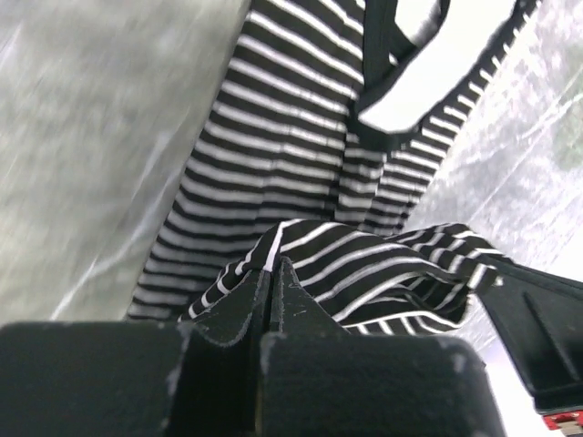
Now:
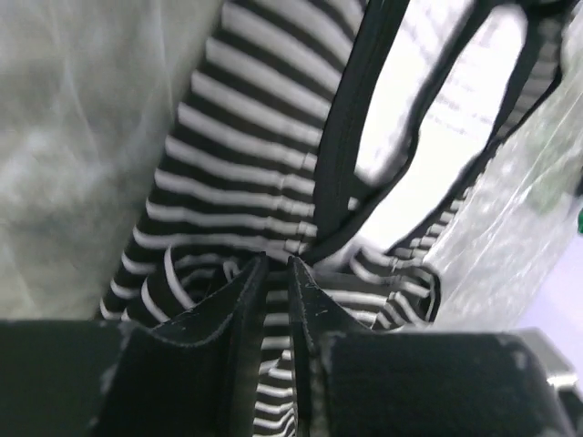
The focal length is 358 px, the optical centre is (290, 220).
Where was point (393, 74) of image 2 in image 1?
out of view
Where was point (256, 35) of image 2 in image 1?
out of view
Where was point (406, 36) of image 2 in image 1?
out of view
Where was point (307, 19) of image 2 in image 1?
out of view
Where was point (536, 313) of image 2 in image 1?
hidden
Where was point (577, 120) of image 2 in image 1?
out of view
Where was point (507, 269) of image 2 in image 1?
[536, 203]
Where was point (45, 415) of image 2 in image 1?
on the gripper
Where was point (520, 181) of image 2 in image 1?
[563, 87]
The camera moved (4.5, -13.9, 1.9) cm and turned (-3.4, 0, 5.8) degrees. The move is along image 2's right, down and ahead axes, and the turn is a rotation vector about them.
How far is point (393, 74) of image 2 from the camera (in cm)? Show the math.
Same point in image 1: out of view, so can't triangulate
Depth by eye ≈ 13.6 cm
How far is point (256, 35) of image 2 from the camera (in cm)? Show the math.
Same point in image 1: out of view, so can't triangulate
Depth by eye ≈ 10.3 cm
